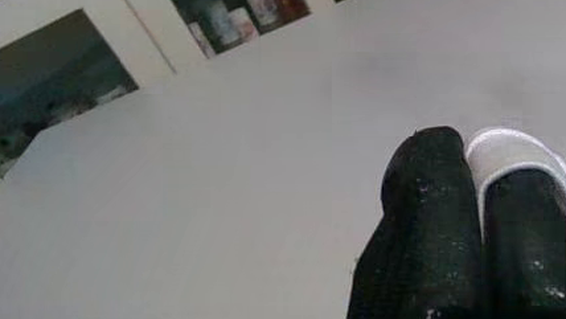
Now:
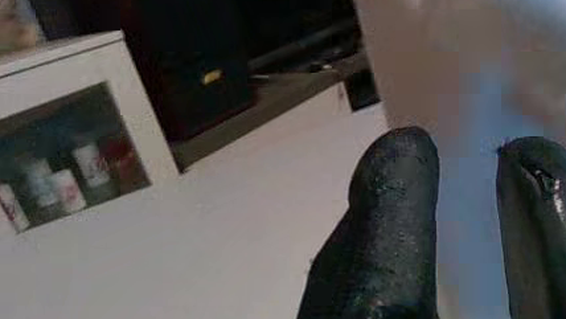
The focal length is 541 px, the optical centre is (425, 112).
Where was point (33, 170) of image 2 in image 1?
[213, 10]
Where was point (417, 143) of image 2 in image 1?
on the gripper
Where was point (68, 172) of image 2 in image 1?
[242, 10]
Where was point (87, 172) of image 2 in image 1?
[258, 11]
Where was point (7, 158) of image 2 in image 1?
[190, 0]
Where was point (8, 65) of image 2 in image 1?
out of view
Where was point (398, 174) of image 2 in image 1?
on the gripper
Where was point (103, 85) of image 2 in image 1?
out of view
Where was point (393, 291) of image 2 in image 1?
on the gripper
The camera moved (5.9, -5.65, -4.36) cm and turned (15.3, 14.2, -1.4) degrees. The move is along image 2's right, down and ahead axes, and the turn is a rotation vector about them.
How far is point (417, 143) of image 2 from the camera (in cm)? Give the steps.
Match in image 1: it moves with the camera, so can't triangulate
Depth ≈ 8.6 cm
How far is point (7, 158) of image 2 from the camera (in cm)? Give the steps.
Match in image 1: (190, 0)
Lens distortion: too large to triangulate
Depth ≈ 100.0 cm
